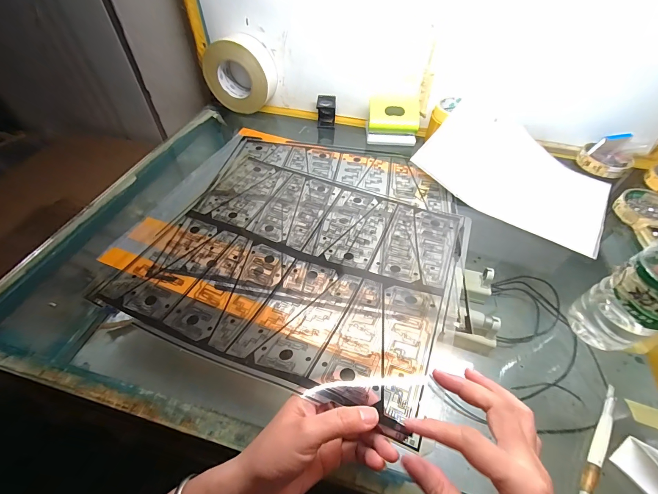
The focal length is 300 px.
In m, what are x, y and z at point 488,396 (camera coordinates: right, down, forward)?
(0.122, 0.114, 0.228)

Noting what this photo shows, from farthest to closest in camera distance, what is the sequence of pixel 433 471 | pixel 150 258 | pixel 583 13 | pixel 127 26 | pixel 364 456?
pixel 127 26
pixel 583 13
pixel 150 258
pixel 364 456
pixel 433 471

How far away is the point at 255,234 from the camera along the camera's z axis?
0.446 metres

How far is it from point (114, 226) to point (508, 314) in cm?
73.1

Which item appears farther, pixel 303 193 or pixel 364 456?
pixel 303 193

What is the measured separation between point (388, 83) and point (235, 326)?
0.598 meters

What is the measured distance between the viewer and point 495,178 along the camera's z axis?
53.0 centimetres

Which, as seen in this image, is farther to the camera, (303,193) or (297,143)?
(297,143)

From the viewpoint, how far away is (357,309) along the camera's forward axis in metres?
0.342

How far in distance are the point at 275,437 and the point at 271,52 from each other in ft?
2.278

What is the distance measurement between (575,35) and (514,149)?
8.31 inches

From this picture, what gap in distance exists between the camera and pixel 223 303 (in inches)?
14.46

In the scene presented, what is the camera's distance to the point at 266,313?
350 millimetres

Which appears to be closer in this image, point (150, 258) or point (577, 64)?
point (150, 258)

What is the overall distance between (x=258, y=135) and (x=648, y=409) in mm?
699

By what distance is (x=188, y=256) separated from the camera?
1.368 feet

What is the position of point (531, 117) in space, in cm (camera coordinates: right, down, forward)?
(40.7, -26.0, 60.2)

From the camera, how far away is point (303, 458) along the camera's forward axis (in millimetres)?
218

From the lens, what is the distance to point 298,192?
51.1cm

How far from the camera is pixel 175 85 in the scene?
2.756 feet

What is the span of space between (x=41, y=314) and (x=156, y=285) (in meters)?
0.234

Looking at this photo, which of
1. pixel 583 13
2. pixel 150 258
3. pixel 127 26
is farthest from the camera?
pixel 127 26

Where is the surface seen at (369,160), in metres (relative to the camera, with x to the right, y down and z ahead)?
(0.077, -0.166, 0.576)
